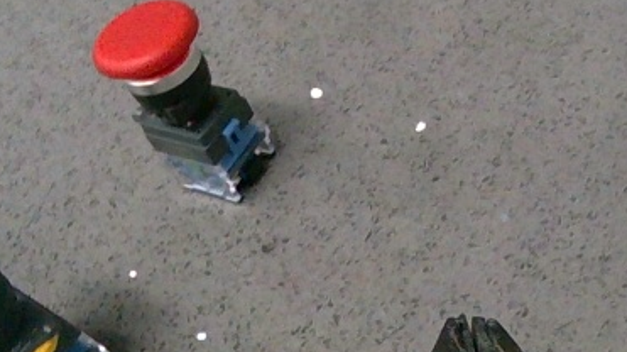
**Question:** If someone looks at this photo as it is, which side, right or left, should they search for the red-capped button seen at <146, 43>?
1. right 2. left
**Answer:** 2

**Question:** If the robot turned its wrist camera as little as possible so that the red-capped button seen at <146, 43> ended up dead centre, would it turn left or right?
1. right 2. left
**Answer:** 2

